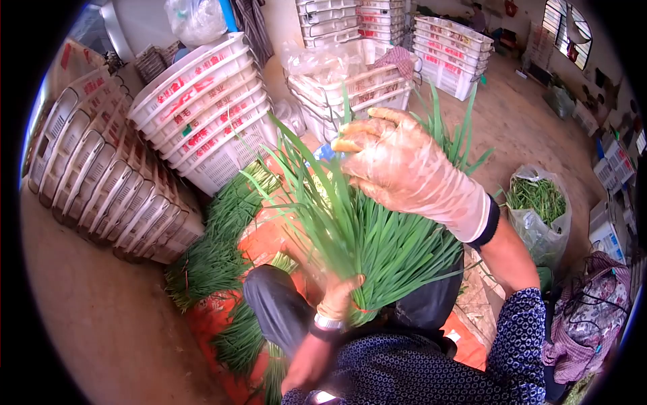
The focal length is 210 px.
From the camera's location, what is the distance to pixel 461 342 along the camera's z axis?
682 millimetres

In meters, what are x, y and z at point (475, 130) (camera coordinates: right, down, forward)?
(1.047, -0.544, 1.241)

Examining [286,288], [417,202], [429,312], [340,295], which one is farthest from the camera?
[286,288]

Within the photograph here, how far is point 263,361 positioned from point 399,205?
97.3cm

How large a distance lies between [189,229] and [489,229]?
3.917 ft

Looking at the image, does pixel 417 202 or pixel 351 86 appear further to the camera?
pixel 351 86

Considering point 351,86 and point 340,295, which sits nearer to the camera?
point 340,295

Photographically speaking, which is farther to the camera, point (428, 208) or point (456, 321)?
point (456, 321)

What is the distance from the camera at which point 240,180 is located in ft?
3.647

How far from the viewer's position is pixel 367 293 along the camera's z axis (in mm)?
391

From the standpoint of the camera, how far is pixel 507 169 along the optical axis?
1.075m

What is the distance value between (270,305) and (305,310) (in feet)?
0.318

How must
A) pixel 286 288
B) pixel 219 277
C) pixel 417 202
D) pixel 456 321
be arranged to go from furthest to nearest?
pixel 219 277 > pixel 456 321 > pixel 286 288 > pixel 417 202

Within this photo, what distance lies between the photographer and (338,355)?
15.57 inches

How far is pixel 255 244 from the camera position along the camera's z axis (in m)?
0.985

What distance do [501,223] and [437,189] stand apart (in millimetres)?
104

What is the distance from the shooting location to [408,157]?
193mm

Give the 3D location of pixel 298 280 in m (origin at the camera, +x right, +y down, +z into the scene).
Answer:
(-0.174, 0.353, 0.894)

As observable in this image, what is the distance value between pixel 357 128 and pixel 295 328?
1.556 feet

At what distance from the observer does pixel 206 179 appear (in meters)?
0.975

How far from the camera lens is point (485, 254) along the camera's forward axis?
21.1cm

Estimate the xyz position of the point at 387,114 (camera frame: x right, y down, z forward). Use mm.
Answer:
(59, -104, 223)

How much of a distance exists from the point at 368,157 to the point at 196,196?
1.386m
